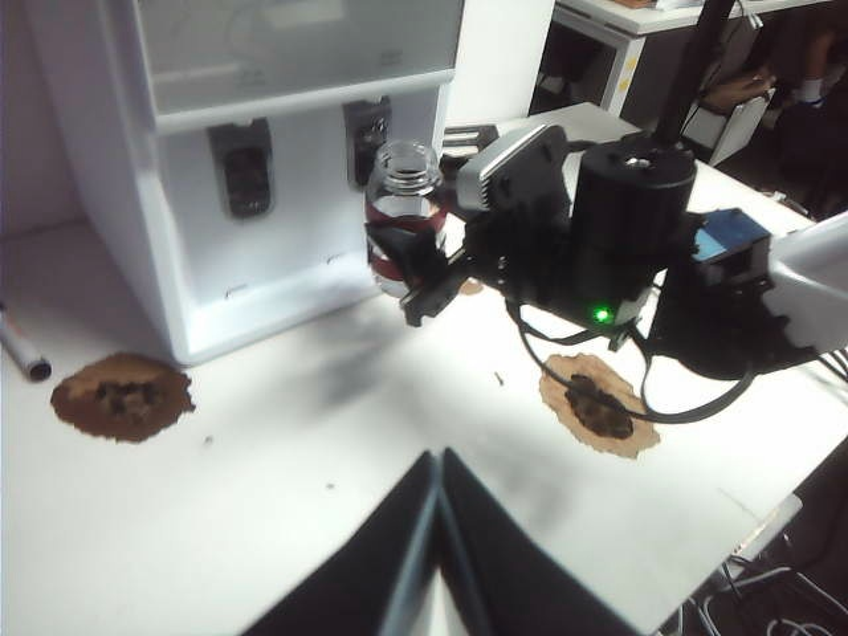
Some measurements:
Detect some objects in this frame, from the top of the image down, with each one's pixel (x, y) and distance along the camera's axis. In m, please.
- white dispenser: [220, 153], 0.408 m
- marker pen: [29, 361], 0.480 m
- brown coffee filter: [123, 396], 0.480 m
- white desk: [292, 439], 0.467 m

